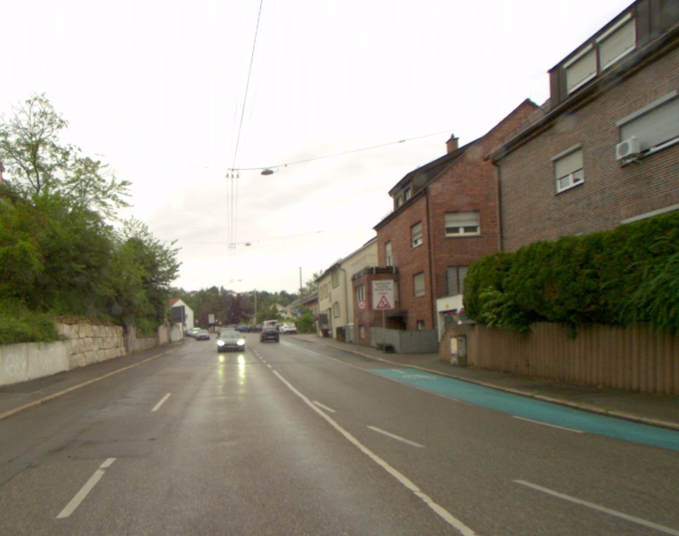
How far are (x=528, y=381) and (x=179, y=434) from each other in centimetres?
1159

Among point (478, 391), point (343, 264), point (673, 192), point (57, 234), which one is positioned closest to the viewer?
point (478, 391)

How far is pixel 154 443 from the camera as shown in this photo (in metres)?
7.18

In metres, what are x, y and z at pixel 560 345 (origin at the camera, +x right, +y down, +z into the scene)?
(5.67, 2.22, 15.58)

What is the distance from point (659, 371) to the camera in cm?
1300

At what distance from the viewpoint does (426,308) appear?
98.0 ft

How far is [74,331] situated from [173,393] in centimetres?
1091

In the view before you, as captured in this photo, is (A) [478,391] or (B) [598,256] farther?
(A) [478,391]

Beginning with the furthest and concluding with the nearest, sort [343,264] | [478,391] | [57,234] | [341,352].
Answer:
[343,264], [341,352], [57,234], [478,391]

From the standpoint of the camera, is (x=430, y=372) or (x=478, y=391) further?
(x=430, y=372)

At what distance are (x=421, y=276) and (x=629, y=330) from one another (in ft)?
58.2

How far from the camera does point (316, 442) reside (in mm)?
7557

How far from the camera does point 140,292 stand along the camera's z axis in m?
35.8

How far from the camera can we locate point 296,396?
12.6 meters

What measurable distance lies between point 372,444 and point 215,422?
299cm

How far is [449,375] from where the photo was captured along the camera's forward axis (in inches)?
724

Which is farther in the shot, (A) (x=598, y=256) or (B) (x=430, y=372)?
(B) (x=430, y=372)

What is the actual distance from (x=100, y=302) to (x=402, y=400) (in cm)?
2286

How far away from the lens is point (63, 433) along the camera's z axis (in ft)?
25.3

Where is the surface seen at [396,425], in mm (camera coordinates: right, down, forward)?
(941, 2851, 9299)

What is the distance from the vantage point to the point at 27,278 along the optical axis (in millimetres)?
16016

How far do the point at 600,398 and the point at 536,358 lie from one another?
3.04 meters

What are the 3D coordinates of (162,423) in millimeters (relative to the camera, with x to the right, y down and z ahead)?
(-3319, 2912, 8666)
